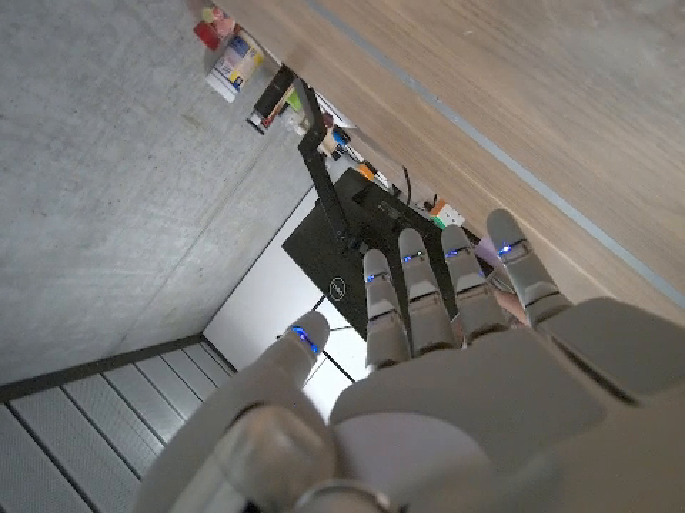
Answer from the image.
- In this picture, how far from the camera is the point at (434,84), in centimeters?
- It's roughly 30.0 cm from the lens.
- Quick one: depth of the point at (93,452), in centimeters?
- The point at (93,452) sits about 139.6 cm away.
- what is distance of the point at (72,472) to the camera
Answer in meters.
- Looks like 1.297 m.
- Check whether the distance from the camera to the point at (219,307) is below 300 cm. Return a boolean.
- True
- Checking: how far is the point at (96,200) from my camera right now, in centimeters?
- Approximately 126.3 cm.
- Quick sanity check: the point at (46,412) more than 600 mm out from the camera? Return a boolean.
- True
